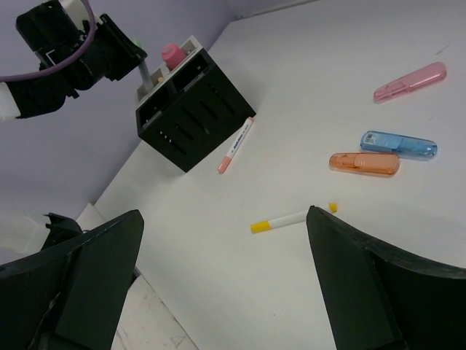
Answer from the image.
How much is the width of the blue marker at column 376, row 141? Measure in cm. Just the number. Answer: 2.3
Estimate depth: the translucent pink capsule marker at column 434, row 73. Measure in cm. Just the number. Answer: 36.4
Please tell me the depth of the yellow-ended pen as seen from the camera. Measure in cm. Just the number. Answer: 37.6
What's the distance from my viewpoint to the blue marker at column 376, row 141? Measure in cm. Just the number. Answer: 35.8
